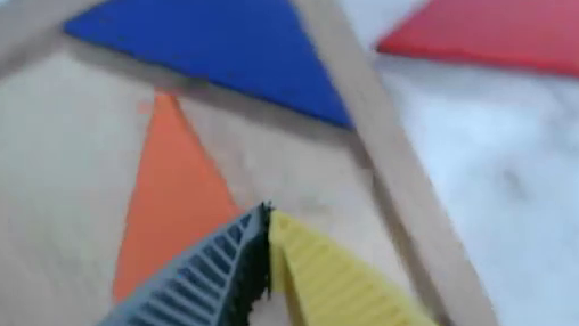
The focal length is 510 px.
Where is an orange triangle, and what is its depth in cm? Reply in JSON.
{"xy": [170, 196], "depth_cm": 11.9}
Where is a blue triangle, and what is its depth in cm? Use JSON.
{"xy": [214, 23], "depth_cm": 11.3}
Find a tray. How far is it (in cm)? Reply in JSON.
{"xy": [392, 145], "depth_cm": 11.4}
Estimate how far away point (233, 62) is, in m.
0.114
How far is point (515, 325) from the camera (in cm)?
12.6
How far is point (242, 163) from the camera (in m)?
0.123
